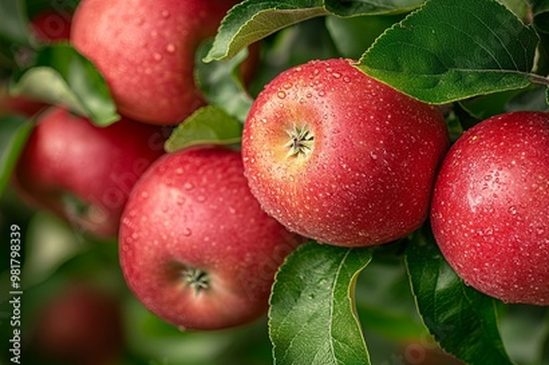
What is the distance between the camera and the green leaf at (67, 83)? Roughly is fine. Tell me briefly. Roughly 0.63 m.
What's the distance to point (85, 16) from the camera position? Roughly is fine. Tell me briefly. Looks like 0.63 m.
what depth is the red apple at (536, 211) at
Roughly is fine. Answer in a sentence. The camera is 0.50 m from the red apple at (536, 211).
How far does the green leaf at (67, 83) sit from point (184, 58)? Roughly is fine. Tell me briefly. 0.05 m
